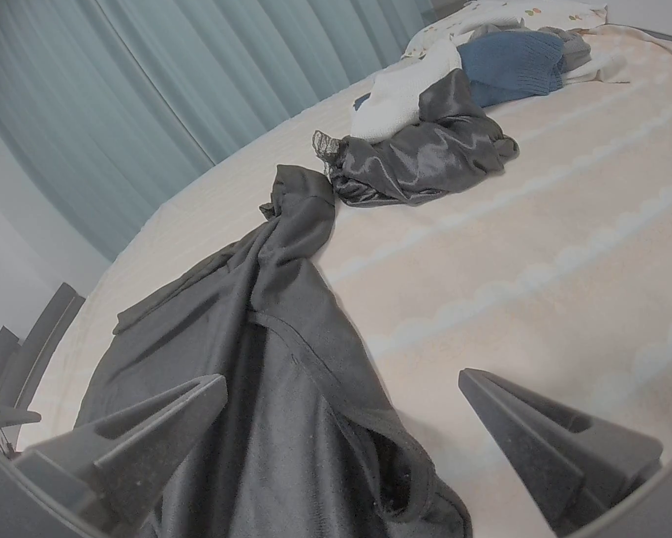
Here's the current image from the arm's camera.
Can you see whether point column 492, row 423 or point column 436, row 220 is farther from the camera? -> Point column 436, row 220
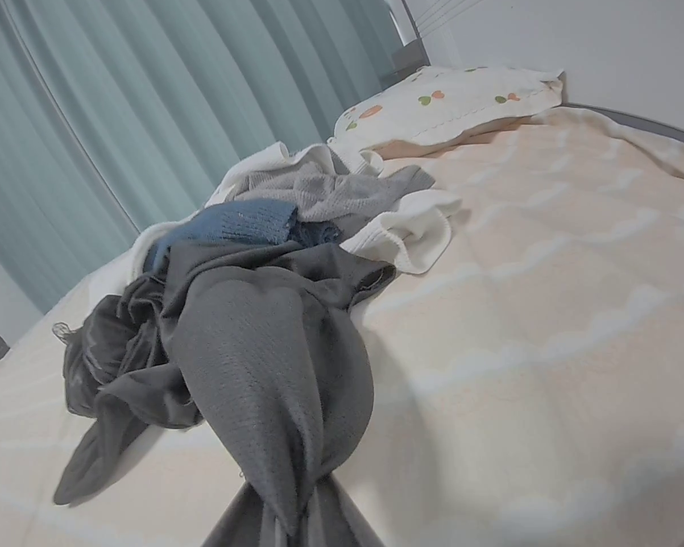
Can you see whether point column 99, row 143 or point column 434, row 182 is farther from the camera? -> Point column 99, row 143
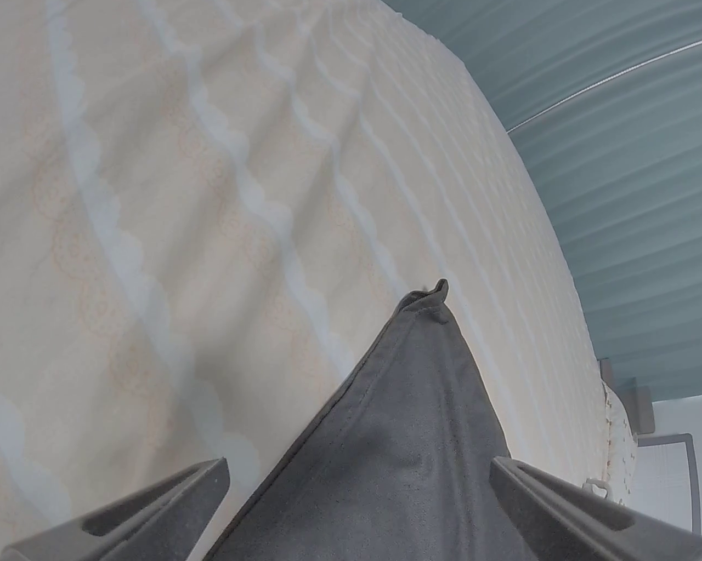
Can you see whether point column 572, row 447 or point column 497, row 410 is farther from the camera? -> Point column 572, row 447
